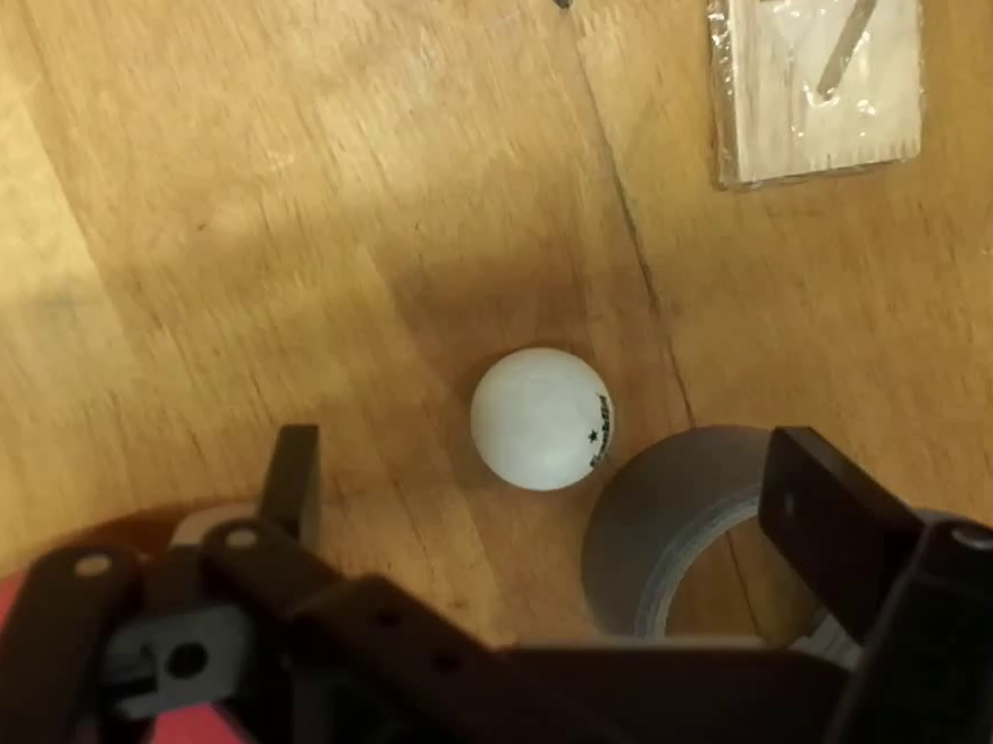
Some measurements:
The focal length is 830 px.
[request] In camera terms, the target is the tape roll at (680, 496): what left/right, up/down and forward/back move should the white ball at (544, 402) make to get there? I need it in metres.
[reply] Right 0.038 m, down 0.026 m, forward 0.004 m
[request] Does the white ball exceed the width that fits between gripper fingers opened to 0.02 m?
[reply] Yes
